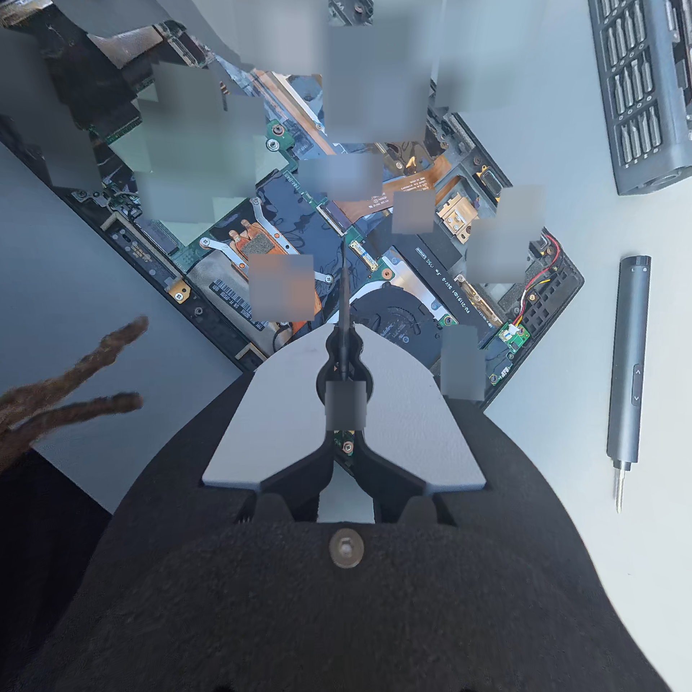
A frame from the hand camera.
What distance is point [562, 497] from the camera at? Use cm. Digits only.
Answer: 21.2
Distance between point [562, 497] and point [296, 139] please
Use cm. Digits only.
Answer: 30.0
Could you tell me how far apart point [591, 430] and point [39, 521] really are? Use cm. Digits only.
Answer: 35.2
